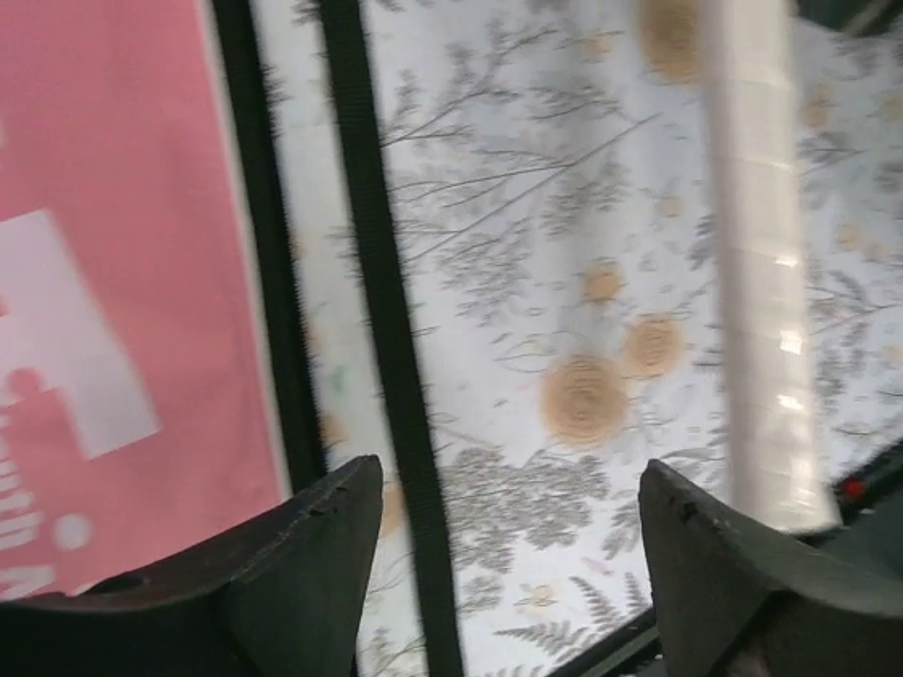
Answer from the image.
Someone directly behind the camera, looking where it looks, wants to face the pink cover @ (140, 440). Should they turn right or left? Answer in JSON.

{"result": "left"}

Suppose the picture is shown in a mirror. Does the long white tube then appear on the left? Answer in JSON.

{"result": "yes"}

